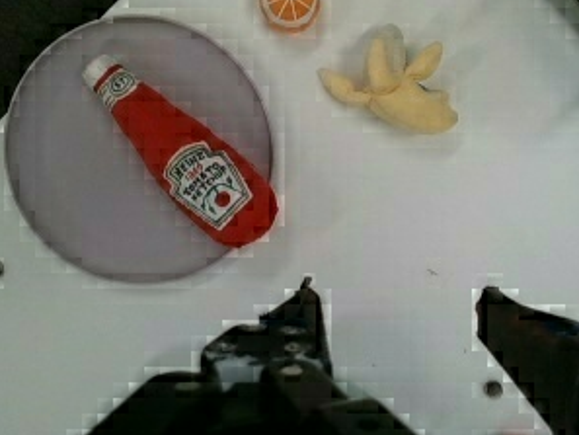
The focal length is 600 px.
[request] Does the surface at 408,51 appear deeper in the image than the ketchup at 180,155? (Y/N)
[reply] Y
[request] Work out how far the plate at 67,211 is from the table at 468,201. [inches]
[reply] 14.9
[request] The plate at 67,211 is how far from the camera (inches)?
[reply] 21.8
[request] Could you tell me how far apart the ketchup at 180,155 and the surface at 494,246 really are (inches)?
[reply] 12.2
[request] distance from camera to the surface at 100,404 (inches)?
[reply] 22.1
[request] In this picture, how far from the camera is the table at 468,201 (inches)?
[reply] 22.9
